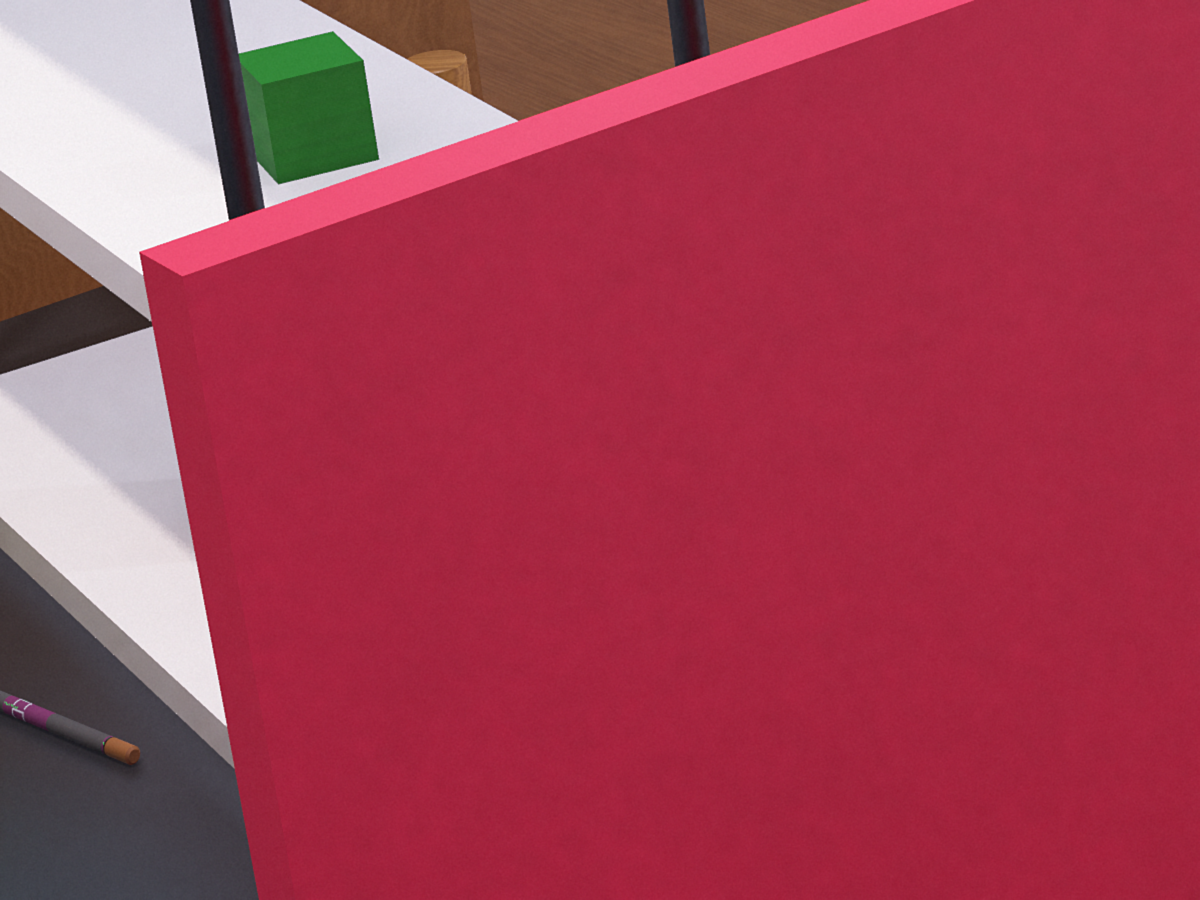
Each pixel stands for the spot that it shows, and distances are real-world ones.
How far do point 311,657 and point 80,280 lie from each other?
116.2 centimetres

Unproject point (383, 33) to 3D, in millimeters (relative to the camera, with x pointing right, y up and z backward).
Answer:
(-109, 209, -2108)

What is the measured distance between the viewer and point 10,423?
1809mm

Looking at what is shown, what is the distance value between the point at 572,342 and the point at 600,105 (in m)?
0.05

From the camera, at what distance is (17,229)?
2.03 metres

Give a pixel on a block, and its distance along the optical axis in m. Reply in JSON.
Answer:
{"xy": [308, 107], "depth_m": 1.513}

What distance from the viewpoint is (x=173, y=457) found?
5.758 ft

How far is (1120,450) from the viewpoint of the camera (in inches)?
40.52

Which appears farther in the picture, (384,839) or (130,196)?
(130,196)

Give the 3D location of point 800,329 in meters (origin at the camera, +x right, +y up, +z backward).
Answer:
(0.046, 0.028, -0.963)

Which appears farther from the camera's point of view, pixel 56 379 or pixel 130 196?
pixel 56 379

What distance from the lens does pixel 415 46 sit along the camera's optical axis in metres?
2.12

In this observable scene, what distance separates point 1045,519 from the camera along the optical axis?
1022 mm

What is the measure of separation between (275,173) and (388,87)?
0.10 metres

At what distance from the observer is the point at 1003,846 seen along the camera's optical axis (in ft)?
3.44

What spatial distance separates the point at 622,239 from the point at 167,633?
71.0cm

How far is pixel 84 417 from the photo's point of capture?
71.05 inches
